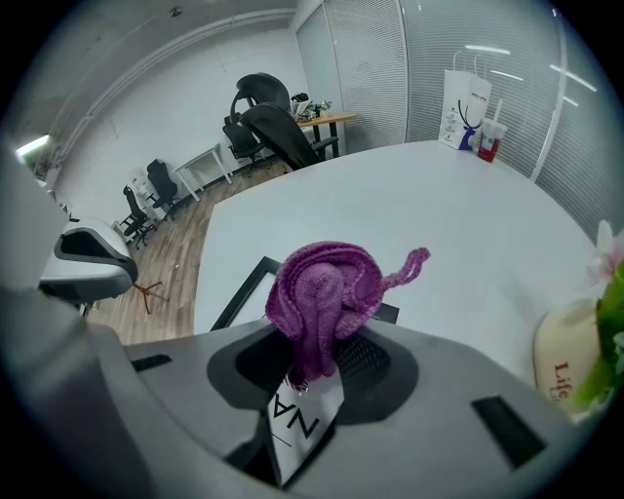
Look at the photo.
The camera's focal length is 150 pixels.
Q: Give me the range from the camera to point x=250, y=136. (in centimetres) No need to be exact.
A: About 233 cm.
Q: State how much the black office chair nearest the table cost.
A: Can't tell from the photo
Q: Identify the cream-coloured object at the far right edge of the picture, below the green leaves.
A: A pot with lettering on it
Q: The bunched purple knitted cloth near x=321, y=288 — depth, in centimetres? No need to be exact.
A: About 8 cm.
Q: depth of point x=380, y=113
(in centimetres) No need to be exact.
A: About 116 cm.
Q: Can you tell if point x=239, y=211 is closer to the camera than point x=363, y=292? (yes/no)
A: No.
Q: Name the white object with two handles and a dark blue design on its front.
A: It is a paper carrier bag.
